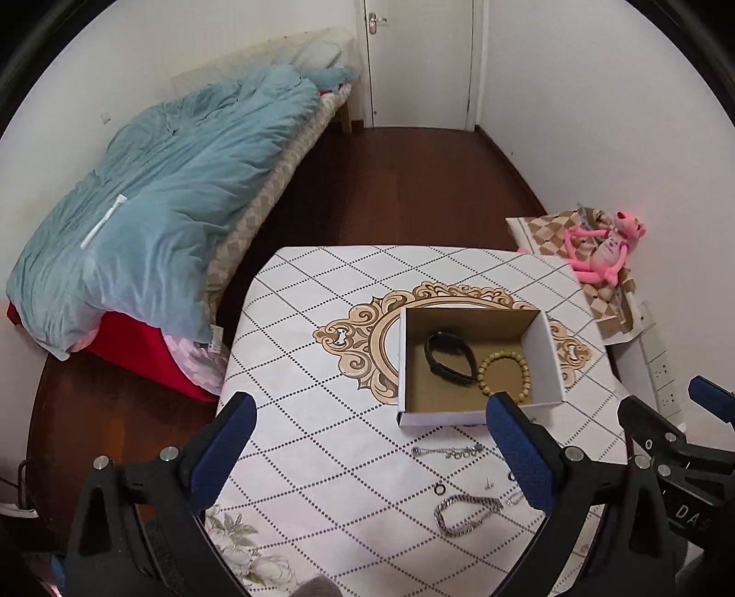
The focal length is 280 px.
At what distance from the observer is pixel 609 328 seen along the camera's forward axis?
1.930 feet

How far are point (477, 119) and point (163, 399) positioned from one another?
8.892ft

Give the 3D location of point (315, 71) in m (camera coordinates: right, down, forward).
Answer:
(-0.324, -1.437, 1.207)

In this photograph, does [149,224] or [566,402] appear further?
[149,224]

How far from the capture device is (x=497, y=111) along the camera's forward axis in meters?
1.43

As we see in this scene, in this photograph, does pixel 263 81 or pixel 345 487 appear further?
pixel 263 81

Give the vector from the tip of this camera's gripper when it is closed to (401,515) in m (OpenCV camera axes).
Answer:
(0.034, 0.181, 0.111)

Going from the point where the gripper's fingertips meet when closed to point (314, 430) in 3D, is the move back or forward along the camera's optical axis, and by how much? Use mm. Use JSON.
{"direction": "forward", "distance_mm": 172}

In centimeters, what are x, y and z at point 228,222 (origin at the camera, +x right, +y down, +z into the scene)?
(-28.3, -17.8, 49.4)

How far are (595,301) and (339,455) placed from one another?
0.80 metres

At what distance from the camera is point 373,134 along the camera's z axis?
1877 mm

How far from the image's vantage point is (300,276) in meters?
0.44

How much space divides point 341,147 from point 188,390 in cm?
182.0

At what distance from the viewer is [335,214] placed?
1.26m

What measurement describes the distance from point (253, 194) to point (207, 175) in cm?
13.9

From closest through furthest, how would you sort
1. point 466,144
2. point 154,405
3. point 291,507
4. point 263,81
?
point 291,507 < point 154,405 < point 263,81 < point 466,144

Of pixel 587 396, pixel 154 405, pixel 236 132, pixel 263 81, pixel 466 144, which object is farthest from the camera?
pixel 466 144

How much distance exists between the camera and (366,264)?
1.463 ft

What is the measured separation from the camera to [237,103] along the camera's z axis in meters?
1.06

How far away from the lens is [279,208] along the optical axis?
1.32m

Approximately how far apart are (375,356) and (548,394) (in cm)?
21.8

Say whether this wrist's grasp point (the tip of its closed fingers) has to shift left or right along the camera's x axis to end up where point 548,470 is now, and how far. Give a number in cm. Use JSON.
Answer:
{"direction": "right", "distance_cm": 5.1}

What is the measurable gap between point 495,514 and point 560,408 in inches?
6.26

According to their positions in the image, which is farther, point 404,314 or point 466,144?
point 466,144

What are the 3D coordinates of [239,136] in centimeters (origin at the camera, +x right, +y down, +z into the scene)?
(-34.4, -46.5, 58.1)

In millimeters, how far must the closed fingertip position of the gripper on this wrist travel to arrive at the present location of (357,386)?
210

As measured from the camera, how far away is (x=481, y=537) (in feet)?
0.70
